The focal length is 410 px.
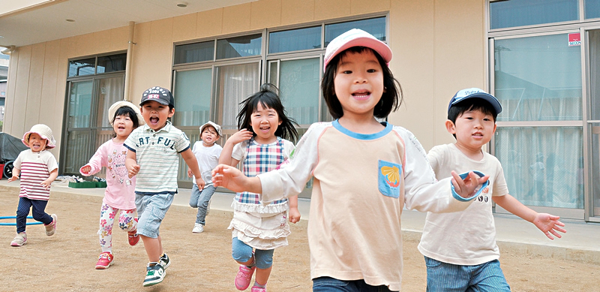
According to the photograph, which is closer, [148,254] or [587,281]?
[148,254]

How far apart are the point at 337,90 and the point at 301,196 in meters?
7.06

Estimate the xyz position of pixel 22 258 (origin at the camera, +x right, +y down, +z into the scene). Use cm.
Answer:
(-256, 104, 383)

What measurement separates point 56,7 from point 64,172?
4.83 m

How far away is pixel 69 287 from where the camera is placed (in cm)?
298

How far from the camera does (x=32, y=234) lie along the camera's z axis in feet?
16.8

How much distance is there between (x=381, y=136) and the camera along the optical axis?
158cm

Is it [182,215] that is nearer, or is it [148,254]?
[148,254]

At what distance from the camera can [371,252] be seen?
1.48m

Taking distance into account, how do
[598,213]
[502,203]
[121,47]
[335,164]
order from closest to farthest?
[335,164], [502,203], [598,213], [121,47]

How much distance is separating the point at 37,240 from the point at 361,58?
4.70 m

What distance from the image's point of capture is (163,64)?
10.3 meters

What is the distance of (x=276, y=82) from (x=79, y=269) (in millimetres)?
5983

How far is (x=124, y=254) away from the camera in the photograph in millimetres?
4188

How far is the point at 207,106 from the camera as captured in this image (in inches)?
386

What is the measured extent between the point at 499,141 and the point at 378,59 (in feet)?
18.8

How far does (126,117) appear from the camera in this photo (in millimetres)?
3980

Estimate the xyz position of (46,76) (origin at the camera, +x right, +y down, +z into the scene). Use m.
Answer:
(-7.91, -2.16, 12.92)

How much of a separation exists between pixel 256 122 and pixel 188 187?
753cm

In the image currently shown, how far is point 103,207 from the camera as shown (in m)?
3.70

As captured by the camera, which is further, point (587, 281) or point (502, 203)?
point (587, 281)

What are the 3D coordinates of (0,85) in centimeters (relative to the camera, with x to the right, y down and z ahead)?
(-2826, -566, 3900)

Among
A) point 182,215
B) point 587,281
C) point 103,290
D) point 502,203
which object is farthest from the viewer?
point 182,215
